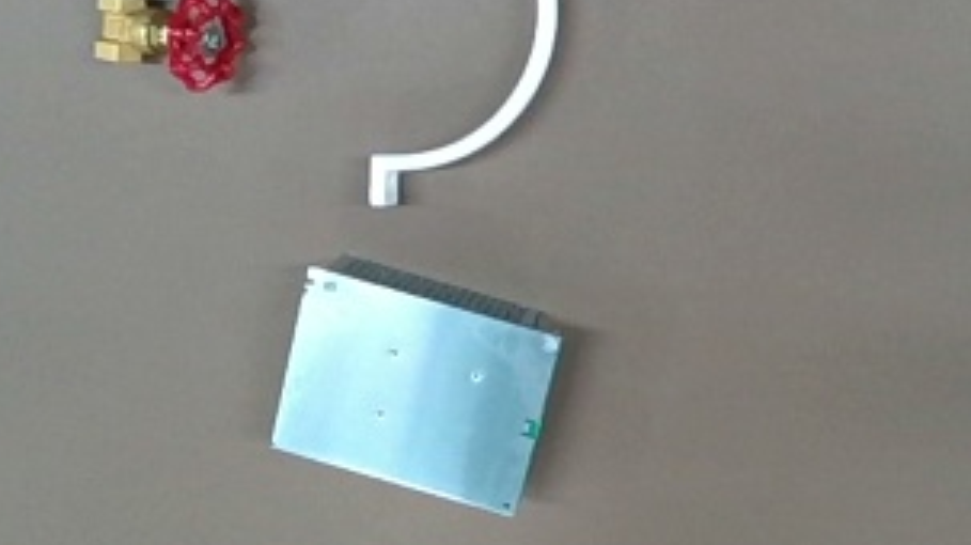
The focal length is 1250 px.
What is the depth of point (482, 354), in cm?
61.3
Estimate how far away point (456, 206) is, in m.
0.639
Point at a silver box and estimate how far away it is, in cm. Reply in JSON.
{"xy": [418, 376], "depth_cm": 61.8}
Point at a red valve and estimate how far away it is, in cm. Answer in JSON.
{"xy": [203, 30], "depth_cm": 60.5}
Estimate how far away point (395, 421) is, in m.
0.623
